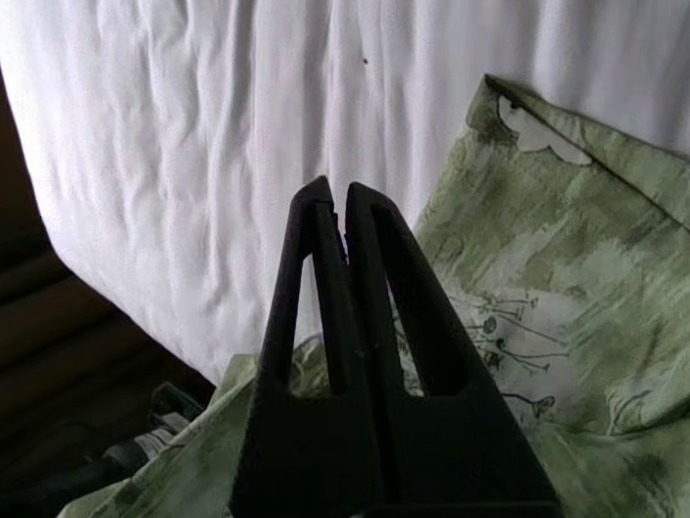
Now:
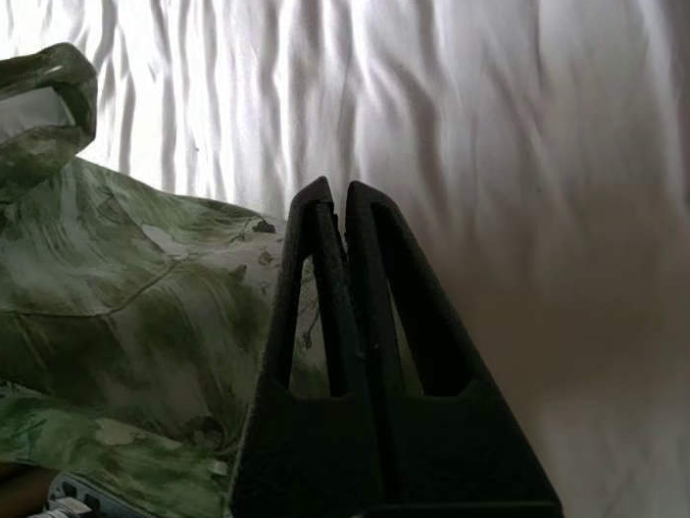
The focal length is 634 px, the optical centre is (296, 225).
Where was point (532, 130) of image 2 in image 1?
out of view
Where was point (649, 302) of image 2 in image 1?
out of view
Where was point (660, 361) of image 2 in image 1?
out of view
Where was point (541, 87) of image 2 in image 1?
out of view
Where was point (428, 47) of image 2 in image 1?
out of view
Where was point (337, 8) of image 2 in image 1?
out of view
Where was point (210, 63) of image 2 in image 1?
out of view
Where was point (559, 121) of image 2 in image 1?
out of view
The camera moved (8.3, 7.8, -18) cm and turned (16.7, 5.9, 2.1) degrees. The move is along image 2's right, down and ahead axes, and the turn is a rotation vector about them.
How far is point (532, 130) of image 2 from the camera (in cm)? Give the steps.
In image 1: out of view, so can't triangulate
Estimated depth ≈ 34.8 cm
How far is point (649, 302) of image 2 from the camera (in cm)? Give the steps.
In image 1: out of view, so can't triangulate
Estimated depth ≈ 32.3 cm
